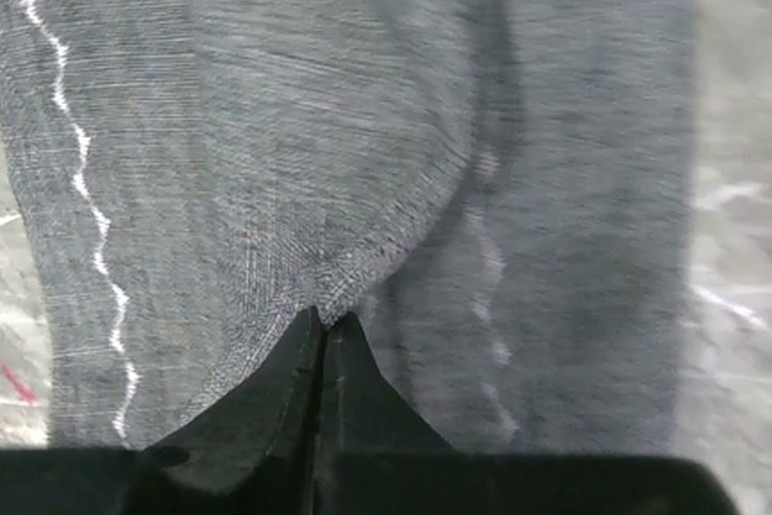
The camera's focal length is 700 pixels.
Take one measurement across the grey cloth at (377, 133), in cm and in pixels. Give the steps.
Real size ≈ 16.2 cm
Edges: (2, 133), (690, 133)
Apparent size = 690 - 2 = 688 px
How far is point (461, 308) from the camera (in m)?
0.164
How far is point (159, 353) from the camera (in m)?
0.191
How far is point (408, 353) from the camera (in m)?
0.168
